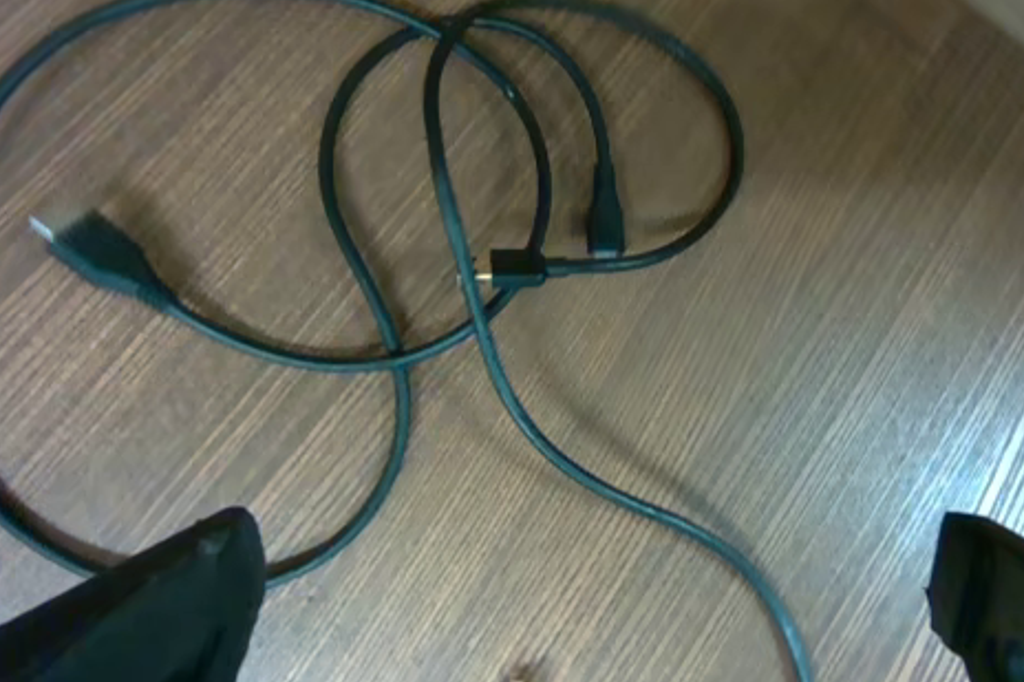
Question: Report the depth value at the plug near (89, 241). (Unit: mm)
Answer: 266 mm

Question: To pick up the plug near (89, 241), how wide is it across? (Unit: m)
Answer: 0.022 m

